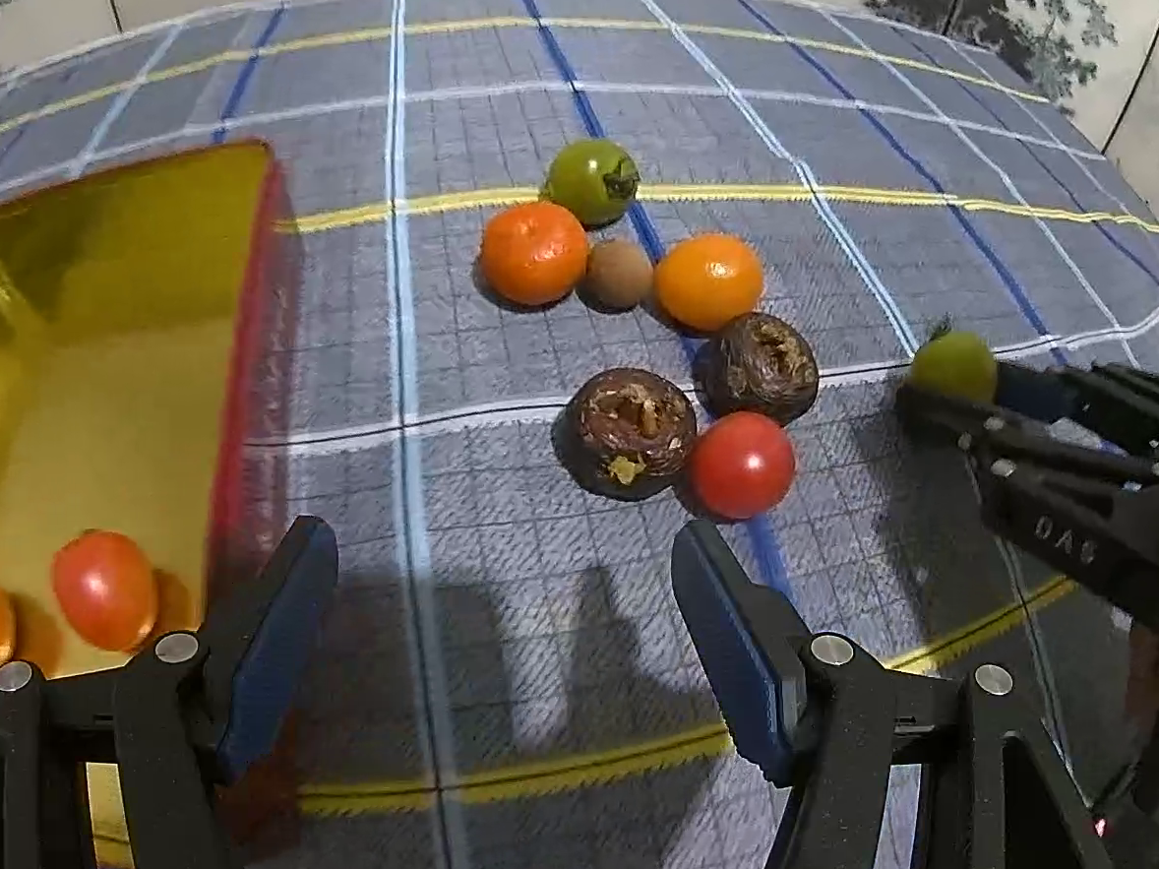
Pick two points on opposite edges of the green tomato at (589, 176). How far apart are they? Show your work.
Actual span ~ 3.5 cm
Edges: (557, 155), (630, 204)
Apparent span = sqrt((630 - 557)**2 + (204 - 155)**2) = 88 px
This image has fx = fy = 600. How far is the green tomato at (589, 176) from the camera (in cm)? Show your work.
Distance = focal length * actual span / apparent span = 600 * 3.5 / 88 = 23.9 cm
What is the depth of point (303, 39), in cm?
38.2
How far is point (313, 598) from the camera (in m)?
0.096
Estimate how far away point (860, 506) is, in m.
0.171
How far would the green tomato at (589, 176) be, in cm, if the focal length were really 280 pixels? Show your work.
Distance = focal length * actual span / apparent span = 280 * 3.5 / 88 = 11.1 cm
